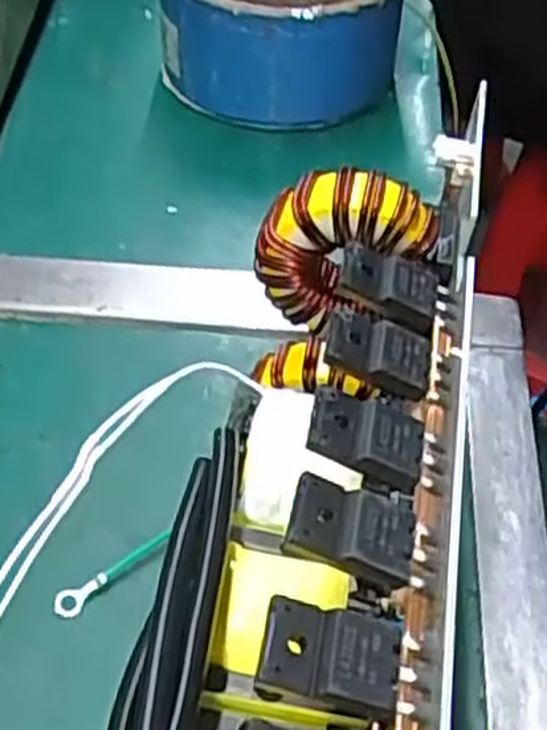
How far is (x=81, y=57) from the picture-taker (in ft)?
1.747

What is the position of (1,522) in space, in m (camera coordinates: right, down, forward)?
(-0.091, 0.053, 0.324)

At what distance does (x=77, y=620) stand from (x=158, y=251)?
0.563 ft

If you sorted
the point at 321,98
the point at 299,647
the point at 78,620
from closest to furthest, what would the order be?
the point at 299,647, the point at 78,620, the point at 321,98

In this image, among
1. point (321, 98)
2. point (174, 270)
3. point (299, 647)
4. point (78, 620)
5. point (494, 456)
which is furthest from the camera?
point (321, 98)

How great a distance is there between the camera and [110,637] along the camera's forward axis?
30.0 centimetres

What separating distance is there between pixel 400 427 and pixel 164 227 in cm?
25.7

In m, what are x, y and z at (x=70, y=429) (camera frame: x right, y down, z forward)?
(-0.074, 0.024, 0.354)

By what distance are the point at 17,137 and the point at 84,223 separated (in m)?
0.073

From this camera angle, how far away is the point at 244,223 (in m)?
0.431

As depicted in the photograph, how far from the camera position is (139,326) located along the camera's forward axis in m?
0.385

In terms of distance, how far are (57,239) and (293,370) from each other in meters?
0.167

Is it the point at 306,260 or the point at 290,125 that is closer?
the point at 306,260

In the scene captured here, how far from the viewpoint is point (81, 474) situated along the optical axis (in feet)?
0.770

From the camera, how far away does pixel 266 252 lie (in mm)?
260

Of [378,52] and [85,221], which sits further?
[378,52]

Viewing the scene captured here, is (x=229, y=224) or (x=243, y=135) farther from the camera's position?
(x=243, y=135)

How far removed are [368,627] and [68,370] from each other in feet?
0.786

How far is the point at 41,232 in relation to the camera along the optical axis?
0.424m

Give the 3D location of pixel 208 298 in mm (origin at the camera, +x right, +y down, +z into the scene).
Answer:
(-26, -27, 390)

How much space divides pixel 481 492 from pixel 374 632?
0.572ft

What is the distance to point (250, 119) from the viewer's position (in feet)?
1.580

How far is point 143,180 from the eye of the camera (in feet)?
1.472
